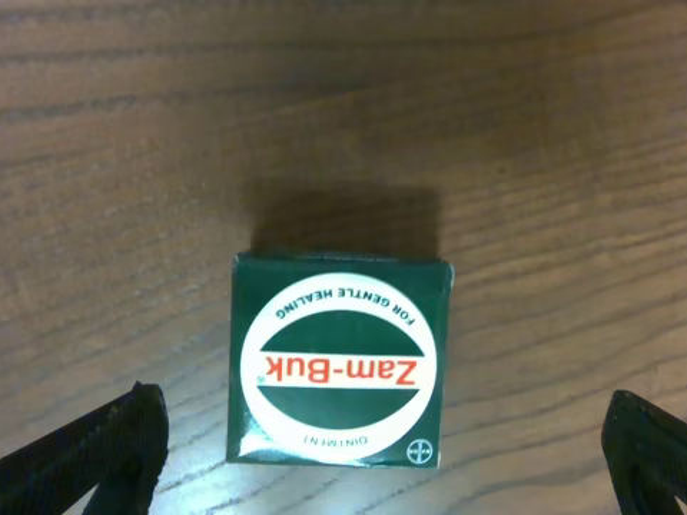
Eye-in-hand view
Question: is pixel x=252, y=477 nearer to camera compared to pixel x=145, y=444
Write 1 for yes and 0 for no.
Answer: 0

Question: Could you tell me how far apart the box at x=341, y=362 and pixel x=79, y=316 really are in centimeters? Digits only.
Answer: 9.0

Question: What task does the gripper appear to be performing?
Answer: The gripper appears to be positioned with its fingers open, possibly in preparation for picking up the item in front of it.

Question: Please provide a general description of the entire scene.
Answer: A small dark green box of Zam-Buk ointment rests on a brown wood-grained surface, with its printed label appearing upside down. Two black gripper fingers are visible at the lower left and lower right edges of the view. The surface is otherwise clear, and a shadow falls just beyond the box.

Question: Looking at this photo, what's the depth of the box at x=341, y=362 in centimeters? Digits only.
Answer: 13.1

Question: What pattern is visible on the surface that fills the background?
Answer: The surface displays a brown wood-grain pattern with darker streaks.

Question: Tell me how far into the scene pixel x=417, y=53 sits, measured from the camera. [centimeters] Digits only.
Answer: 14.9

